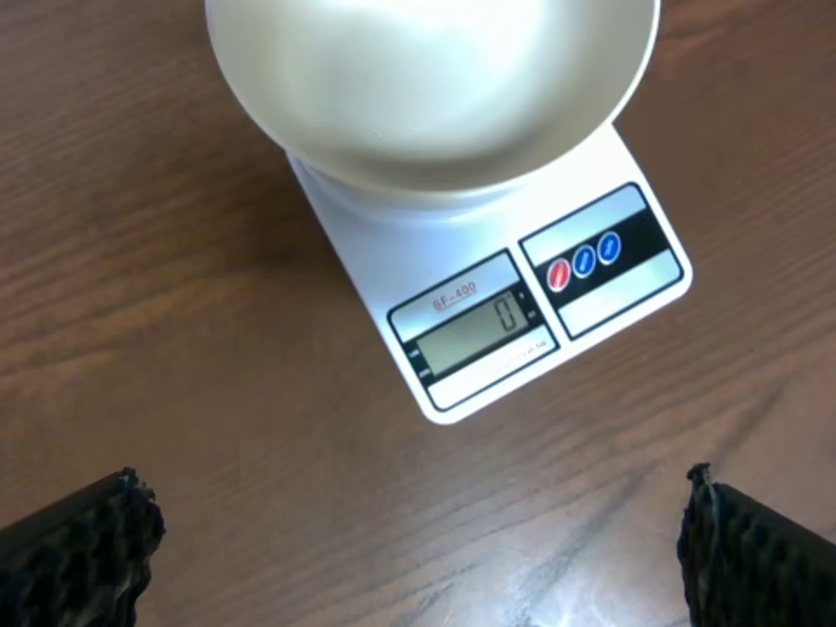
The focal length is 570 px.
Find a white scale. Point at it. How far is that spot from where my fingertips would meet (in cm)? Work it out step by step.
Where the fingertips would meet: pixel (418, 514), depth ≈ 9.5 cm
White scale: pixel (502, 281), depth ≈ 27.4 cm
Ahead = object depth − fingertip depth = 27.4 − 9.5 = 17.9 cm
Right of the fingertips ≈ 3.8 cm
Down from the fingertips ≈ -4.9 cm
Distance = √(ahead² + right² + down²) = √(17.9² + 3.8² + (-4.9)²) = 18.9 cm
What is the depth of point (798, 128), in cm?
30.8
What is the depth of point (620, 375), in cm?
28.7
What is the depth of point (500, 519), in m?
0.28
